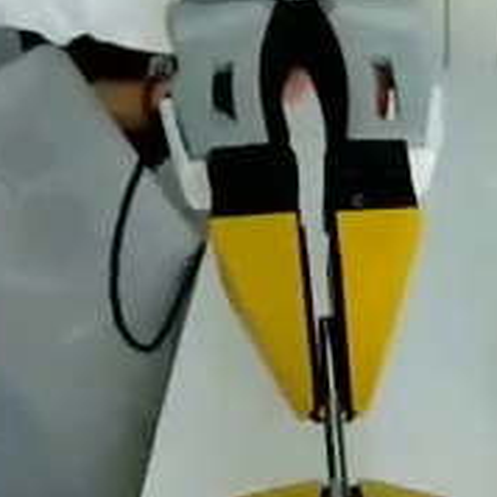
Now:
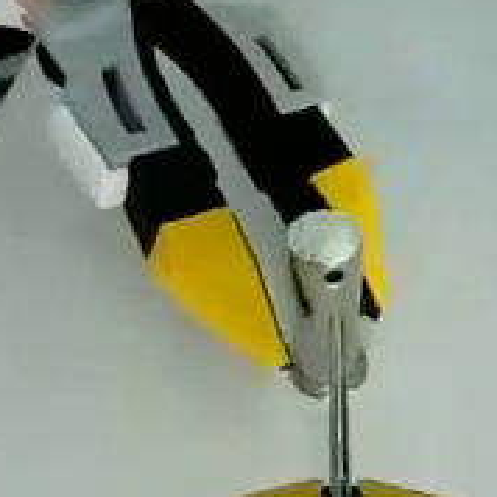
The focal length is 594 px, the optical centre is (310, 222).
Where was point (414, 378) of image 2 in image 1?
out of view
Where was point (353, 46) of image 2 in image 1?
out of view
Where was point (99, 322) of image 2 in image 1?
hidden
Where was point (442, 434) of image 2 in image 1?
out of view
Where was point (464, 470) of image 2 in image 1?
out of view
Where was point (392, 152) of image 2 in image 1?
out of view
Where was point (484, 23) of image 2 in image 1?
out of view
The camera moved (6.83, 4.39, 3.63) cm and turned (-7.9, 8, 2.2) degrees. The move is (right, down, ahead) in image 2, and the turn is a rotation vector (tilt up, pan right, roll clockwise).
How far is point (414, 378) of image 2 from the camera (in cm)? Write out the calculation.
Same point in image 1: out of view, so can't triangulate
Estimated depth ≈ 18.6 cm
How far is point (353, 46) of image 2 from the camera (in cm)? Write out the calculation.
Same point in image 1: out of view, so can't triangulate
Estimated depth ≈ 34.5 cm
